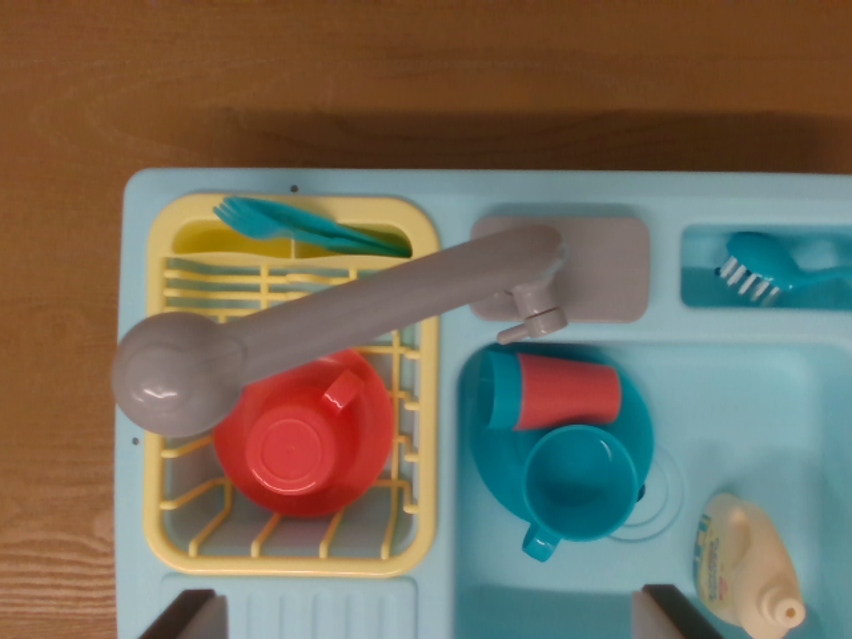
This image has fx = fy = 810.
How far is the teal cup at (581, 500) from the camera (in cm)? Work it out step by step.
Actual size ≈ 6.0 cm
Endpoints: (581, 426), (581, 541)
Size in the image = 541 - 426 = 115 px
Distance from the camera = focal length × actual size / size in the image = 810 × 6.0 / 115 = 42.3 cm
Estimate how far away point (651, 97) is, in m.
0.491
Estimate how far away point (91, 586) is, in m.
0.500
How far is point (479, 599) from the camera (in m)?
0.452
